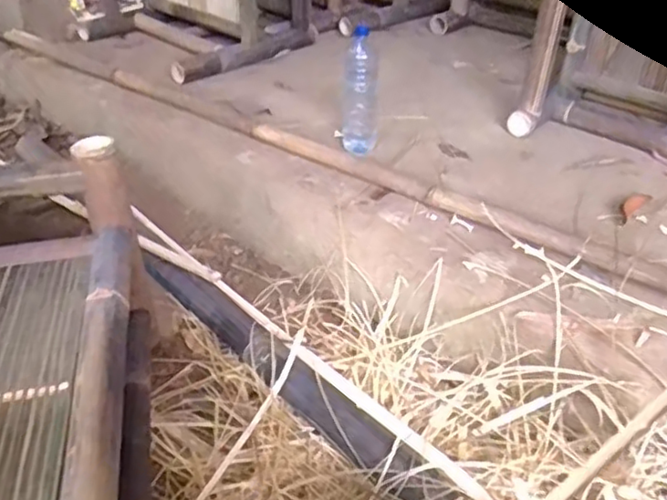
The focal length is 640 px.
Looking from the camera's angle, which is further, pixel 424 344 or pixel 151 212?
pixel 151 212

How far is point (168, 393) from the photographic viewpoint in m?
1.183

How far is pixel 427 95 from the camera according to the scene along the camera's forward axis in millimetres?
1944

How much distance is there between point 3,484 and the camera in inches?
27.68

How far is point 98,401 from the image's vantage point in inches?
31.28

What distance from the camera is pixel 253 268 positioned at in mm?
1538

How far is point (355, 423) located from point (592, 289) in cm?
51.2

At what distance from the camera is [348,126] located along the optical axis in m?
1.644

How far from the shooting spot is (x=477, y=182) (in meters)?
1.506

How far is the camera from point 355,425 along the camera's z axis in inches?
43.84

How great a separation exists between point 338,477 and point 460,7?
6.598 feet

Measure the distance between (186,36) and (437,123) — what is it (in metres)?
1.135

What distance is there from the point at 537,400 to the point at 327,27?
1.712m

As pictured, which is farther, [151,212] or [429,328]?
[151,212]

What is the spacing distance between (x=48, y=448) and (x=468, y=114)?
144.9 centimetres

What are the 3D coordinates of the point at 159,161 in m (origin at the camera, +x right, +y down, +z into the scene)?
(-0.488, -0.249, 1.782)

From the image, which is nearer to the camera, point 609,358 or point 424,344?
point 609,358

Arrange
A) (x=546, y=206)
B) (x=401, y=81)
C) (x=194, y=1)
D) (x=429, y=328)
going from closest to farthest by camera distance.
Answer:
(x=429, y=328) → (x=546, y=206) → (x=401, y=81) → (x=194, y=1)

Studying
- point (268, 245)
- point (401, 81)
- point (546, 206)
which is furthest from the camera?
point (401, 81)

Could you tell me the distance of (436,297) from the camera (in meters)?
1.258

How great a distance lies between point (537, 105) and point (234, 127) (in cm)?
80.6

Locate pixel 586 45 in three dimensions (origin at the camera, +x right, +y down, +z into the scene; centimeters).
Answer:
(70.3, -57.0, 177.1)

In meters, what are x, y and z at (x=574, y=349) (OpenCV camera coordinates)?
(0.417, 0.173, 1.101)
